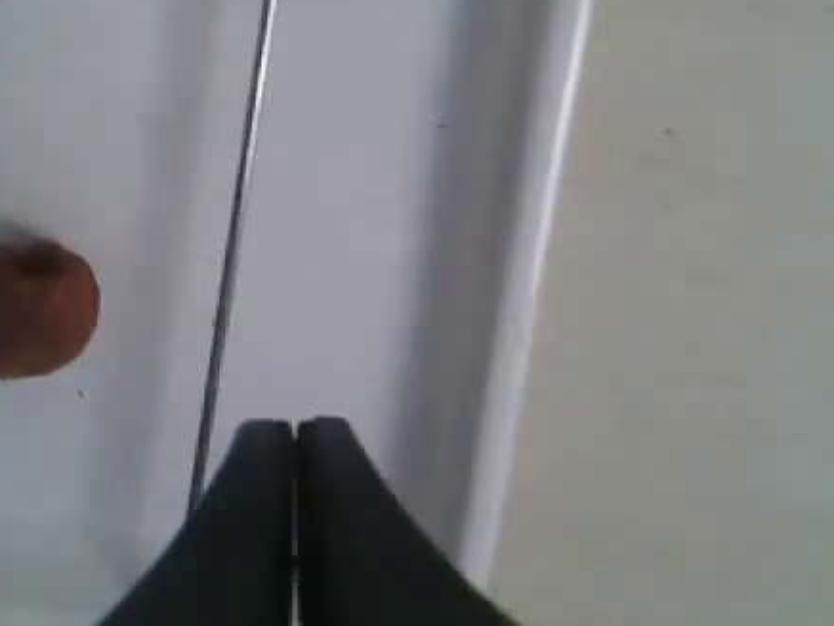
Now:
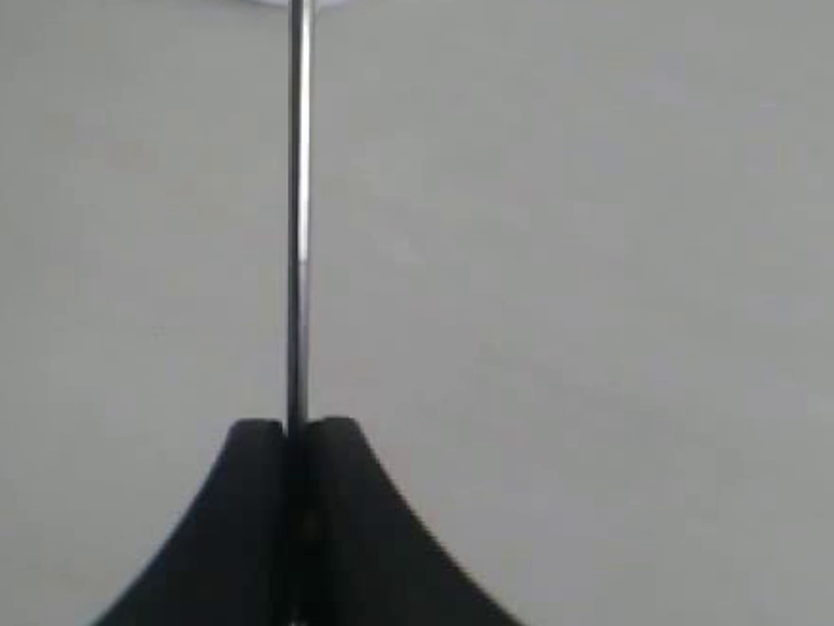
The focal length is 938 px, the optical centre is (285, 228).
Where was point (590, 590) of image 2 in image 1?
out of view
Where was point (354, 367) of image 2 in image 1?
out of view
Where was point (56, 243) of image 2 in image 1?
out of view
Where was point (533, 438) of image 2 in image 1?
out of view
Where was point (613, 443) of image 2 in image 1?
out of view
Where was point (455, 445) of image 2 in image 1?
out of view
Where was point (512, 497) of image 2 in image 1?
out of view
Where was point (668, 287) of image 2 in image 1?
out of view
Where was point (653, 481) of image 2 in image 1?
out of view
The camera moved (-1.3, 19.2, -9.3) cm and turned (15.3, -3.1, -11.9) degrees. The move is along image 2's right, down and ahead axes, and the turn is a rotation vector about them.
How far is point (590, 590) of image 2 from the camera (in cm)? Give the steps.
Same point in image 1: out of view, so can't triangulate
Depth by eye ≈ 25.0 cm
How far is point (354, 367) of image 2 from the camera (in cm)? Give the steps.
Same point in image 1: out of view, so can't triangulate
Depth by eye ≈ 25.9 cm
